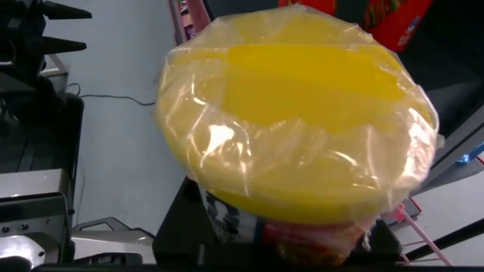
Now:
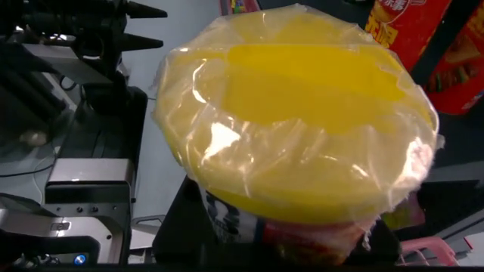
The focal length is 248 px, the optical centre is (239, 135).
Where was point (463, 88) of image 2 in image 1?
[395, 18]
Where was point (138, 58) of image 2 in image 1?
[74, 56]
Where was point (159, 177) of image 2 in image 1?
[105, 182]
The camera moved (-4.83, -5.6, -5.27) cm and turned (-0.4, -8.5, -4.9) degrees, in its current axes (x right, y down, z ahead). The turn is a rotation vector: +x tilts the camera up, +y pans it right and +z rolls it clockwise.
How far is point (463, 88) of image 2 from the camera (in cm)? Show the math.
In image 1: (395, 18)
Lens distortion: small
With the camera's turn undone = (395, 18) rotated by (0.4, 8.5, 4.9) degrees = (464, 19)
Parallax in y = 19 - 88 = -69 px
Pixels from centre = 19 - 135 = -116 px
Depth = (focal length × move down - pixels from centre × move ahead) / parallax = (248 × (-5.6) - (-116) × (-5.27)) / (-69) = (-1388.8 - 611.32) / (-69) = -2000.12 / (-69) = 29.0 cm
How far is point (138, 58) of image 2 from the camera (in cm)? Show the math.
In image 1: (74, 56)
Lens distortion: small
With the camera's turn undone = (74, 56) rotated by (0.4, 8.5, 4.9) degrees = (129, 49)
Parallax in x = 129 - 138 = -9 px, too small to triangulate
Depth ≈ 195.5 cm
